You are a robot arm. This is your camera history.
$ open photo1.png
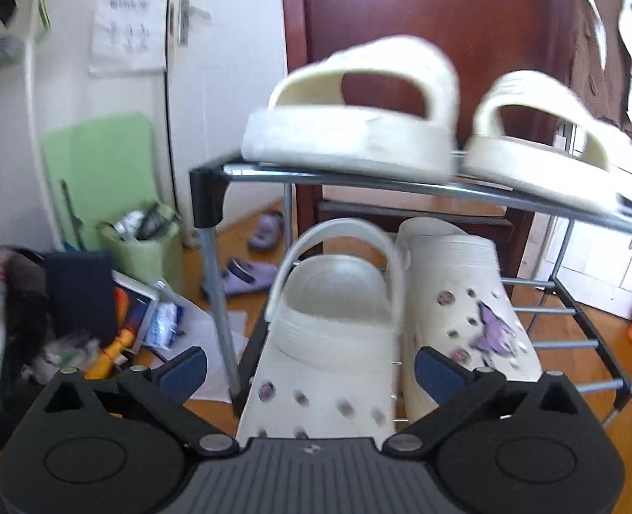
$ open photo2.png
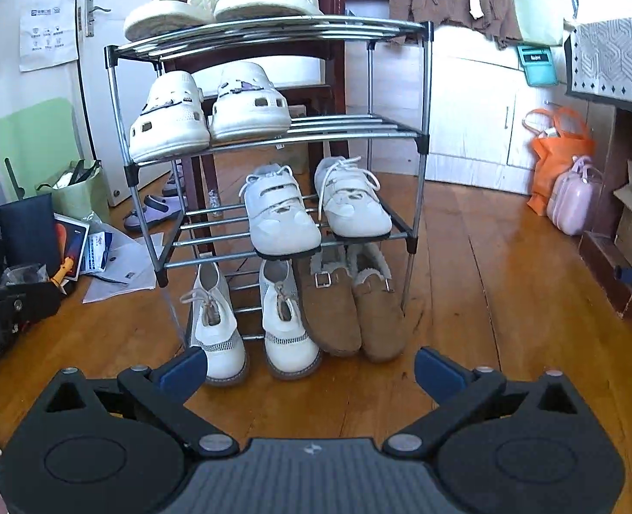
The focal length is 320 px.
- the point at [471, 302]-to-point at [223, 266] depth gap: 14 cm.
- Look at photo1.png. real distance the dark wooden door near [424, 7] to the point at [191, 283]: 97 cm.
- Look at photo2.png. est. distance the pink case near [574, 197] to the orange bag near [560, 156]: 20 cm.
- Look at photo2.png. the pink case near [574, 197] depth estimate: 86 cm.
